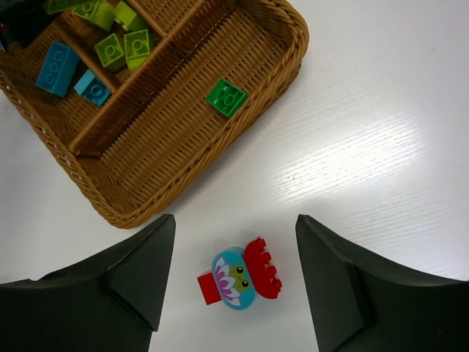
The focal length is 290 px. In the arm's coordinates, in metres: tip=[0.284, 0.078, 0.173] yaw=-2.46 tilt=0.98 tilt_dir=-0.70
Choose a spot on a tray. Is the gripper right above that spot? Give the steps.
Tray: pixel (133, 150)
Going straight down, the gripper lands at: (280, 214)
Offset right in the image ~ -0.185 m
Offset up in the image ~ 0.080 m
Image right, in the arm's axes = (cos(yaw), sin(yaw)) = (cos(-2.46), sin(-2.46)) = (-0.777, -0.630)
Image up, in the arm's axes = (-sin(yaw), cos(yaw)) = (0.630, -0.777)
Move = offset right * image right + offset up * image up = -0.185 * (-0.777, -0.630) + 0.080 * (0.630, -0.777) = (0.194, 0.054) m
Target = tip + move = (0.284, 0.078) + (0.194, 0.054) = (0.478, 0.132) m
Length of the move = sqrt(0.194**2 + 0.054**2) = 0.201 m
Lined up (within 0.02 m)? 0.201 >= 0.02, so no
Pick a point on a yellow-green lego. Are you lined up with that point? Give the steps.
Yellow-green lego: pixel (139, 42)
Going straight down, the gripper lands at: (280, 214)
Offset right in the image ~ -0.160 m
Offset up in the image ~ 0.206 m
Image right, in the arm's axes = (cos(yaw), sin(yaw)) = (cos(-2.46), sin(-2.46)) = (-0.777, -0.630)
Image up, in the arm's axes = (-sin(yaw), cos(yaw)) = (0.630, -0.777)
Move = offset right * image right + offset up * image up = -0.160 * (-0.777, -0.630) + 0.206 * (0.630, -0.777) = (0.254, -0.059) m
Target = tip + move = (0.284, 0.078) + (0.254, -0.059) = (0.538, 0.019) m
Length of the move = sqrt(0.254**2 + (-0.059)**2) = 0.261 m
Lined up (within 0.02 m)? 0.261 >= 0.02, so no
